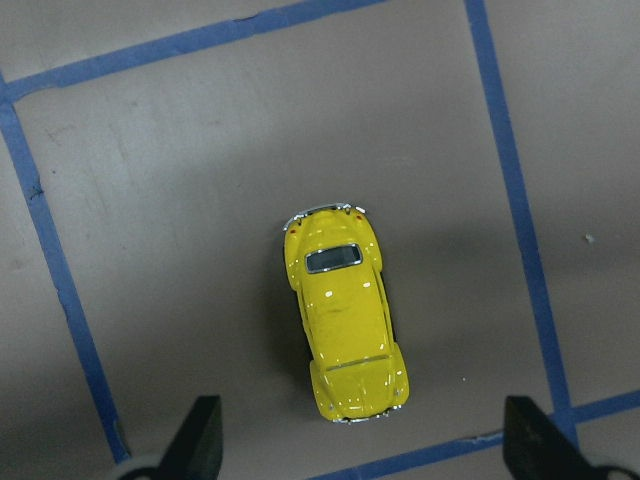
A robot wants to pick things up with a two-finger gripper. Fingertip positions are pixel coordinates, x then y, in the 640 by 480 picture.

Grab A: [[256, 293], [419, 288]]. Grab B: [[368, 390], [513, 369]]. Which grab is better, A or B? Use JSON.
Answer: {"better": "A", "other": "finger_hits_object"}

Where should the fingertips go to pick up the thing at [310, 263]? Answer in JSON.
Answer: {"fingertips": [[283, 326], [405, 300]]}

